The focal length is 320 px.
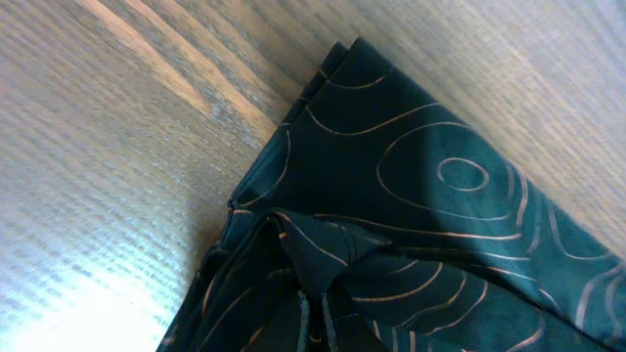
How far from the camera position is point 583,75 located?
0.199 metres

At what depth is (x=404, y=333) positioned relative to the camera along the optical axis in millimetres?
136

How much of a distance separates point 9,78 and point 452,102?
18.8cm

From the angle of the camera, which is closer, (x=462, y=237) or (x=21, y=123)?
(x=21, y=123)

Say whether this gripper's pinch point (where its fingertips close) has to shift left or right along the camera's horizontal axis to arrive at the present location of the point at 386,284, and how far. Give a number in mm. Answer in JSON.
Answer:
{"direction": "right", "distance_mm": 31}

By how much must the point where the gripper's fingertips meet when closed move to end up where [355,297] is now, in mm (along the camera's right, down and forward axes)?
(17, 16, 35)

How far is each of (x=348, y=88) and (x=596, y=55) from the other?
0.183m

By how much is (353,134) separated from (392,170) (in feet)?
0.080

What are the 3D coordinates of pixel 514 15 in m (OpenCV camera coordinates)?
(0.119, -0.097, 0.188)

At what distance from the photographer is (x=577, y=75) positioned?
0.647 feet

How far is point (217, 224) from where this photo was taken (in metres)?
0.125

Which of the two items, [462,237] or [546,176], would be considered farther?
[546,176]

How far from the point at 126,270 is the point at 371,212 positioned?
99 mm

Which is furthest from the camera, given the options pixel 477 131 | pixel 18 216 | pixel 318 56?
pixel 477 131

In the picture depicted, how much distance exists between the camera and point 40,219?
0.356ft

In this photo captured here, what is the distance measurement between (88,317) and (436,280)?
13.7 cm

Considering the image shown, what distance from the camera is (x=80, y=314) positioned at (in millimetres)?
109

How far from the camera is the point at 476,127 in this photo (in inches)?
6.66

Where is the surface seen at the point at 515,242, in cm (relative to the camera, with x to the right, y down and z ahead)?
(10.2, 3.4, 16.0)

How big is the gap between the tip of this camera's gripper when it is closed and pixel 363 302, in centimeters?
4.5

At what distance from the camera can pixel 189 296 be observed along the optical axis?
118 mm

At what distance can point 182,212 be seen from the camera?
122 mm

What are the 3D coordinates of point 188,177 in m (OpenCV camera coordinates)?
(-0.050, 0.000, 0.124)

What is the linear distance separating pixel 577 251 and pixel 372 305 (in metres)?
0.129

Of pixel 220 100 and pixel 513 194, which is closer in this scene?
pixel 220 100

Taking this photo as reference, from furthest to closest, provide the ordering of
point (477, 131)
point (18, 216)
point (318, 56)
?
point (477, 131) > point (318, 56) > point (18, 216)

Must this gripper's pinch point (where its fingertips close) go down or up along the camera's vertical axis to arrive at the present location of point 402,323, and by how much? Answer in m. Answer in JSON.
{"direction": "down", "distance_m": 0.029}
